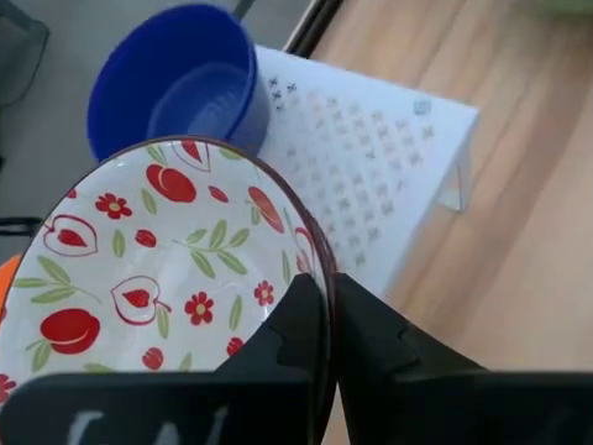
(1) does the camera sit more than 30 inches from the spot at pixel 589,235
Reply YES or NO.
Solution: NO
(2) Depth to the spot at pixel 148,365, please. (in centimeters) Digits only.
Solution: 14.5
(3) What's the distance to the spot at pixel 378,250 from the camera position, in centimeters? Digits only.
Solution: 21.4
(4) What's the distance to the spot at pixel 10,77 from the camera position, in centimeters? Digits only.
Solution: 204.5
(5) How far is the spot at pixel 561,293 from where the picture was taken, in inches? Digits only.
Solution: 12.2
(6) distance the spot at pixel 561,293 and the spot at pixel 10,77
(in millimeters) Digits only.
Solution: 2559
